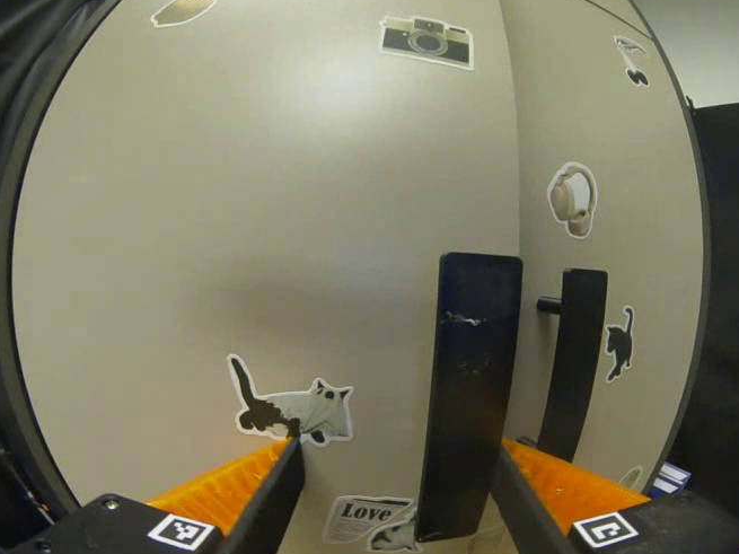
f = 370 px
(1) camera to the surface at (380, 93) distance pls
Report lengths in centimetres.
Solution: 15.4 cm
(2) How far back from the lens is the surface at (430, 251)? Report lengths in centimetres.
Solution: 15.7 cm
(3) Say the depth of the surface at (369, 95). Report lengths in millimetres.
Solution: 153 mm
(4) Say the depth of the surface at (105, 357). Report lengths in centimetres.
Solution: 14.0 cm
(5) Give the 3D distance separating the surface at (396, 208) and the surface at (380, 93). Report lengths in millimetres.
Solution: 67 mm
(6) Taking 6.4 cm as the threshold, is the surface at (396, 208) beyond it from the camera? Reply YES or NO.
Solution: YES
